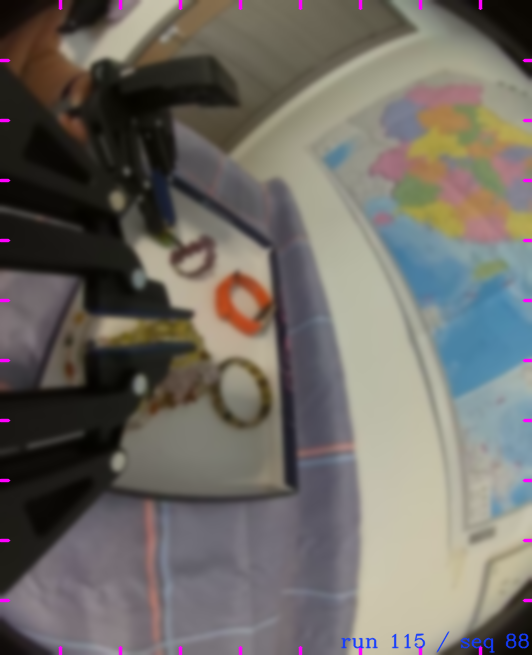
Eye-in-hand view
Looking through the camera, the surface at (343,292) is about 0.331 m away.
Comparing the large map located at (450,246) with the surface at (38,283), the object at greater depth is the large map located at (450,246).
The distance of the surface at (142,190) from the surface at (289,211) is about 0.379 m.
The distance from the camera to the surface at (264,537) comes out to 0.152 m.
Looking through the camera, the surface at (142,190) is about 0.167 m away.
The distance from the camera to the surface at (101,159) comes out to 0.122 m.
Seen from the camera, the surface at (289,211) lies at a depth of 0.479 m.
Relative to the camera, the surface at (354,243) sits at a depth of 0.348 m.
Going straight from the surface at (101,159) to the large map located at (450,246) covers 0.360 m.
